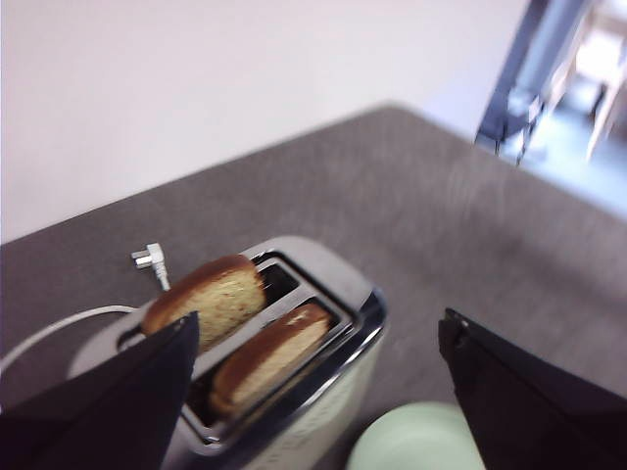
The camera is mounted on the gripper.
Could you estimate the x, y, z coordinates of the bread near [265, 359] relative to the camera? I'd like them in m, and the axes are x forward, y left, z up. Answer: (0.331, 0.042, -0.093)
Identify the toaster and give its position relative to the camera as x, y, z in m, using the axes x forward, y left, z up. Answer: (0.316, 0.024, -0.138)
